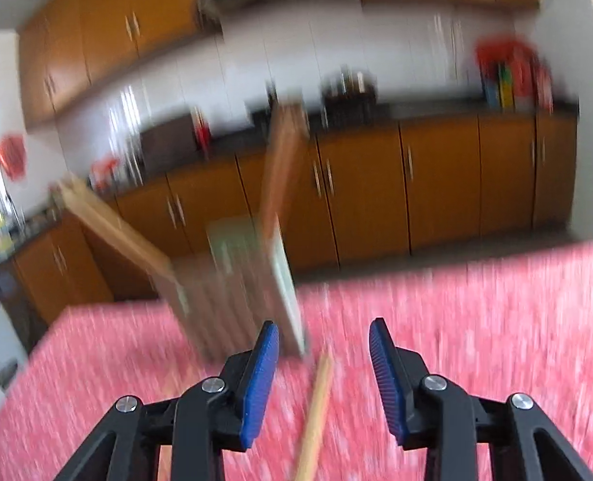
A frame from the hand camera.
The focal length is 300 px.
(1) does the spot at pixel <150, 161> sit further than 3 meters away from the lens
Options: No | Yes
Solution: No
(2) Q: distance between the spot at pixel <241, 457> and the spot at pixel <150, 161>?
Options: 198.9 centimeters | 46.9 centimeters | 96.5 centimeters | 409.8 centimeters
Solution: 198.9 centimeters
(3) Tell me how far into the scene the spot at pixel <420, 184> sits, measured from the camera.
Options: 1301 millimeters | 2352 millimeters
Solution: 1301 millimeters
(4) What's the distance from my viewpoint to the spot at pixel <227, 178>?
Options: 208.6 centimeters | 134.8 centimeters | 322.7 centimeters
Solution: 134.8 centimeters
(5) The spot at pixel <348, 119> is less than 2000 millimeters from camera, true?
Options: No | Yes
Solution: Yes
